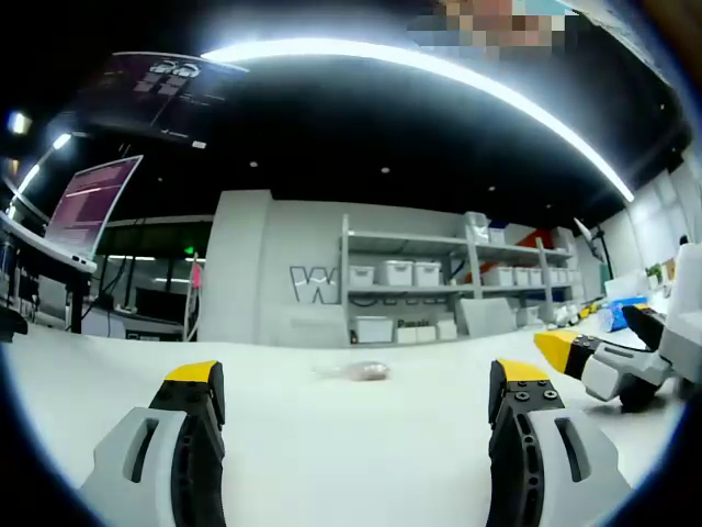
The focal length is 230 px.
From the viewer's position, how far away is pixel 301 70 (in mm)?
1387

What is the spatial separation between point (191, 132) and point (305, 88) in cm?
134.0

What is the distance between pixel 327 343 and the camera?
128.6 centimetres

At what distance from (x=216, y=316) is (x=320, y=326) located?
1.698 metres

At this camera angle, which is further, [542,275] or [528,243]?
[528,243]

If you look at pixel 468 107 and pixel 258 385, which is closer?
pixel 258 385

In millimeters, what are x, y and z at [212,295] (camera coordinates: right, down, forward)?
(-1655, 398, 2328)

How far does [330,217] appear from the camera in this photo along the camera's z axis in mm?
3089

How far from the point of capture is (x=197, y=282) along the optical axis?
2200mm

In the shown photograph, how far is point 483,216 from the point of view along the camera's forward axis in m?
2.788

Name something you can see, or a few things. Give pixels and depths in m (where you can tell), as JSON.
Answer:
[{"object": "monitor", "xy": [93, 203]}, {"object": "white table", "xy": [351, 439], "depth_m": 0.138}, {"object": "small clear bag", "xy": [362, 372]}]

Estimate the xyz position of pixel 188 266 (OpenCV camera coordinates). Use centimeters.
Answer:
(-250.5, 7.0, 285.9)

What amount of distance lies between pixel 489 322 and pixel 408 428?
1.342 metres

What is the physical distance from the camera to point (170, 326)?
1853 mm

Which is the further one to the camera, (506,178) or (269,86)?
(506,178)

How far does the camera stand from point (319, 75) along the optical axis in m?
1.449

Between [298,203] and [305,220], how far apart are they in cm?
28.1

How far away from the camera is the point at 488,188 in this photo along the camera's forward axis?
2.747 meters
